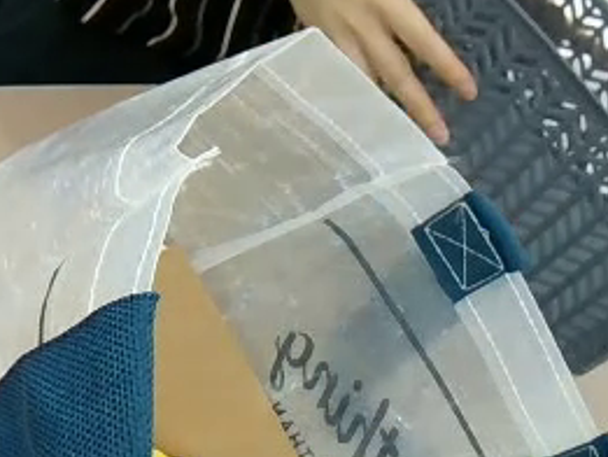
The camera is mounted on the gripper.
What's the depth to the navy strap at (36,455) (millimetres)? 135 millimetres
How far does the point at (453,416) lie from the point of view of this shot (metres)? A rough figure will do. 0.31 metres
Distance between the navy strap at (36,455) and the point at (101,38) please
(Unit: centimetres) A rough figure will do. 55 centimetres
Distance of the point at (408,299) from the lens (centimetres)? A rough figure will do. 31 centimetres
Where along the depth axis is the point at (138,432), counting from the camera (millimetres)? 134 millimetres
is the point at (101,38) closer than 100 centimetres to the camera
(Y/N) Y
